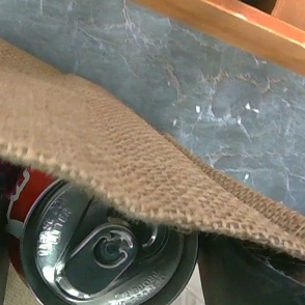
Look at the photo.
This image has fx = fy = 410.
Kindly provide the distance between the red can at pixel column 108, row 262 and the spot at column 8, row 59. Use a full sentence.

The spot at column 8, row 59 lies at a distance from the red can at pixel column 108, row 262 of about 13.0 cm.

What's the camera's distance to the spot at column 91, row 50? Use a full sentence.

The distance between the camera and the spot at column 91, row 50 comes out to 22.2 cm.

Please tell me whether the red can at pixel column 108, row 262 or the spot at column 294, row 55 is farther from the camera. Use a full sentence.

Of the red can at pixel column 108, row 262 and the spot at column 294, row 55, the more distant from the viewpoint is the spot at column 294, row 55.

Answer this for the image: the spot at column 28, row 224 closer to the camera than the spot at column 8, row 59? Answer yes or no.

yes

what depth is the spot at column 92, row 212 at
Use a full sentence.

In camera coordinates, the spot at column 92, row 212 has a depth of 11.3 cm.

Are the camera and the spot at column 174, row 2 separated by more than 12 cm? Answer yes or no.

yes

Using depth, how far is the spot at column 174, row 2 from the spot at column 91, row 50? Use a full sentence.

Taking depth into account, the spot at column 174, row 2 and the spot at column 91, row 50 are 5.1 cm apart.

